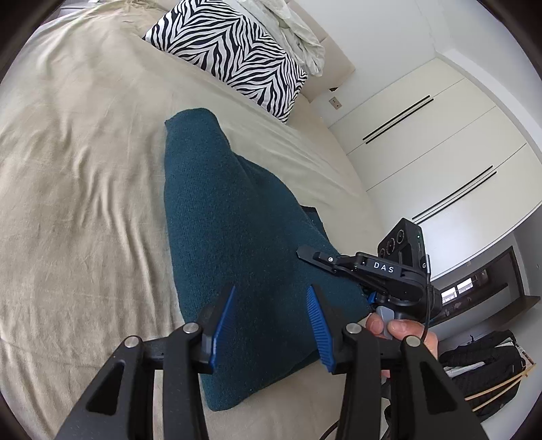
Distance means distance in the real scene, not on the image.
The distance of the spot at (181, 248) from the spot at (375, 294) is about 0.198 m.
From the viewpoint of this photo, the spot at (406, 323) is 0.151 m away.
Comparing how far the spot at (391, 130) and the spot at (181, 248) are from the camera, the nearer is the spot at (181, 248).
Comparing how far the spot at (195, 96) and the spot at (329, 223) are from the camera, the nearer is the spot at (195, 96).
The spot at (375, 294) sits 0.198 m from the camera.
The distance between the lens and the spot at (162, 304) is 0.141 m.
